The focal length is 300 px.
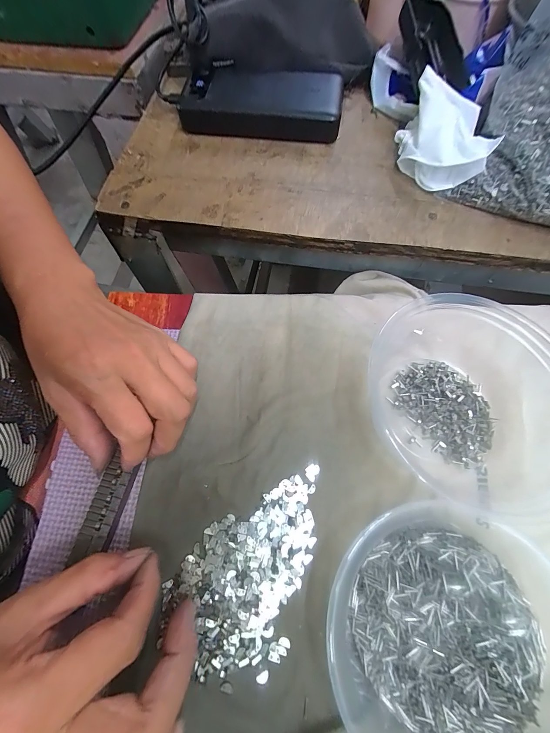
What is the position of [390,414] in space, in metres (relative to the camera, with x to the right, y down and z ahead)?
(0.086, 0.035, 0.223)

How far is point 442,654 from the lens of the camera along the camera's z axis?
154 millimetres

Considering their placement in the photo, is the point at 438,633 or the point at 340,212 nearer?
the point at 438,633

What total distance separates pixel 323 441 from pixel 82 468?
0.170 m

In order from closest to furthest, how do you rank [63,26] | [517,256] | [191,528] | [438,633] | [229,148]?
[438,633] → [191,528] → [517,256] → [229,148] → [63,26]

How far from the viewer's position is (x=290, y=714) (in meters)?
0.156

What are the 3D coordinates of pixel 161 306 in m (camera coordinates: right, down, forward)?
(-0.103, -0.055, 0.272)

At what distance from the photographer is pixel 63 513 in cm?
20.0

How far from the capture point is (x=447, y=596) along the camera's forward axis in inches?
6.34

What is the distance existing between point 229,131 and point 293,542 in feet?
1.185

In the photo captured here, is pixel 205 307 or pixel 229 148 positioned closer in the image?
pixel 205 307

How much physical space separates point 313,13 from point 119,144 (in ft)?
1.266

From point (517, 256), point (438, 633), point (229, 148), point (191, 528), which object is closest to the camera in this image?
point (438, 633)

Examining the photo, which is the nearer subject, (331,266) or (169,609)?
(169,609)

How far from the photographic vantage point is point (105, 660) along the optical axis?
125mm

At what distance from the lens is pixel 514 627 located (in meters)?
0.154

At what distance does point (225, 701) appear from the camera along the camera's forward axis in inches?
6.24

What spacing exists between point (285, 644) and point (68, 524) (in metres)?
0.155

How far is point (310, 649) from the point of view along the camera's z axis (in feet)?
0.553

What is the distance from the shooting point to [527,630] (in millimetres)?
153

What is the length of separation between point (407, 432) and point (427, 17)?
39.6 cm

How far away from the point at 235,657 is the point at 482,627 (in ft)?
0.433

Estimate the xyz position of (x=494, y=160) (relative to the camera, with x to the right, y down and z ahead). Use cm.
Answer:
(17.8, -16.7, 24.3)
